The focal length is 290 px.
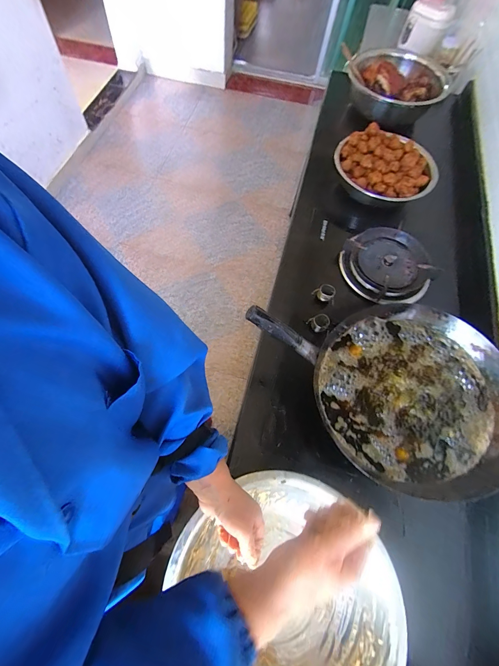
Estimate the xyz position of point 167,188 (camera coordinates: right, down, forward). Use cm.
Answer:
(-57.3, -98.0, 199.0)

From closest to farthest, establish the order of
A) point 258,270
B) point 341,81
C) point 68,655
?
1. point 68,655
2. point 341,81
3. point 258,270

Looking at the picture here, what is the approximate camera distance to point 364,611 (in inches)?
19.68

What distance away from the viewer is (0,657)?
0.157 m

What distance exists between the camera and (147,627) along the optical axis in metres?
0.254

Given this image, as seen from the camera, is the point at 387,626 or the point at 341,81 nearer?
the point at 387,626

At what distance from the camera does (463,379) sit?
0.624 m

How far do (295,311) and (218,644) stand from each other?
2.329 feet

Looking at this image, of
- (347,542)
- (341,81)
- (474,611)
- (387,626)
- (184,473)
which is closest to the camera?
(347,542)

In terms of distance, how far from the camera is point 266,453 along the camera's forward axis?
0.627 meters

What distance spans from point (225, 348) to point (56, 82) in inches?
73.07

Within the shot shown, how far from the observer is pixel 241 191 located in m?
2.102

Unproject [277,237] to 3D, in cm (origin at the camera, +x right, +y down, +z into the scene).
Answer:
(15.9, -59.2, 187.8)

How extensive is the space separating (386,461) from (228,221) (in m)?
1.720

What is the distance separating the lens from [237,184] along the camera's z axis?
2.121 meters

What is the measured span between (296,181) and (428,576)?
2302 mm

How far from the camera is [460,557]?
0.602m

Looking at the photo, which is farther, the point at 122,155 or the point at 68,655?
the point at 122,155

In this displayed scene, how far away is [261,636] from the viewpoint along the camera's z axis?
261 mm

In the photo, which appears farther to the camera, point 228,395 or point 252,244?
point 252,244

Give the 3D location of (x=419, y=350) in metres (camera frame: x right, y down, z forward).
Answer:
(0.347, 0.037, 0.643)

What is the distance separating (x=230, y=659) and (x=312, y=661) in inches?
14.74

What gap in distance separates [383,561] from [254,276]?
143.2cm
